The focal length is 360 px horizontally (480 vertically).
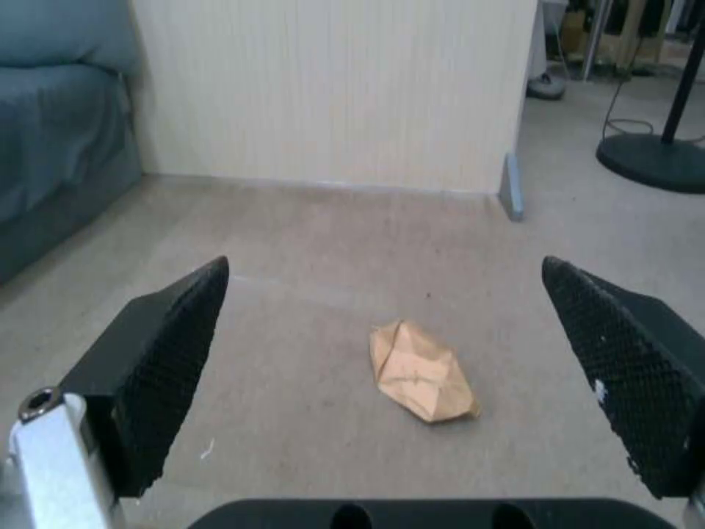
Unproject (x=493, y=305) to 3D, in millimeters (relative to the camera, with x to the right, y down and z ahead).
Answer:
(302, 68, 779)

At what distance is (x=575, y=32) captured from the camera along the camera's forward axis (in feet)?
9.842

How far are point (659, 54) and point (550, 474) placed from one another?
3574 mm

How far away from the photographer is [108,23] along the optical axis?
99.8cm

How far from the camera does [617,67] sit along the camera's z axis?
275.6cm

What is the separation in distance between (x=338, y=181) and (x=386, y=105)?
25.0 cm

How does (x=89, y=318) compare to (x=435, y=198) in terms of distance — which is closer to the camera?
(x=89, y=318)

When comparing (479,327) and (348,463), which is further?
(479,327)

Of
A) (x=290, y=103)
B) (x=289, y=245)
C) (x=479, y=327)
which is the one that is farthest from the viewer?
(x=290, y=103)

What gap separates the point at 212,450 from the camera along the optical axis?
532mm

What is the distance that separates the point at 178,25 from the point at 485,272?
3.351 feet

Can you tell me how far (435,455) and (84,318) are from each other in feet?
2.440

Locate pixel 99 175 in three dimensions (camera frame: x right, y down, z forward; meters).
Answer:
(-0.760, -0.196, 1.065)

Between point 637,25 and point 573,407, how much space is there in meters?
3.200

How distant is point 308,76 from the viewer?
1.091 meters

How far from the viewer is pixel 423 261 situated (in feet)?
2.967

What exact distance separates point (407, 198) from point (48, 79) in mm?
1000

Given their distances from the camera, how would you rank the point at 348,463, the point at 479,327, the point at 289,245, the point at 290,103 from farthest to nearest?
the point at 290,103
the point at 289,245
the point at 479,327
the point at 348,463

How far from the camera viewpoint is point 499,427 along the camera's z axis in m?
0.562

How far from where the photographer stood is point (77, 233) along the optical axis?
0.998m

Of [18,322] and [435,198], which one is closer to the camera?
[18,322]

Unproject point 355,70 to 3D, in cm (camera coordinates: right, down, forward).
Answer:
(0.3, -43.0, 107.1)

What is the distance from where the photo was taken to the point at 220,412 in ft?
1.899
